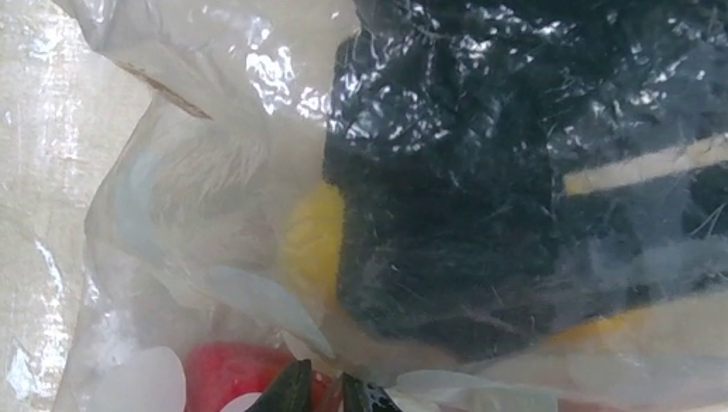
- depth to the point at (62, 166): 21.8 centimeters
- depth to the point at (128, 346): 20.6 centimeters
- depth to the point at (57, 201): 21.5 centimeters
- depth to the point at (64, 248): 21.3 centimeters
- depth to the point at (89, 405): 20.0 centimeters
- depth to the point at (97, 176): 21.9 centimeters
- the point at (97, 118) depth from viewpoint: 22.4 centimeters
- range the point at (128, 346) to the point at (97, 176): 6.3 centimeters
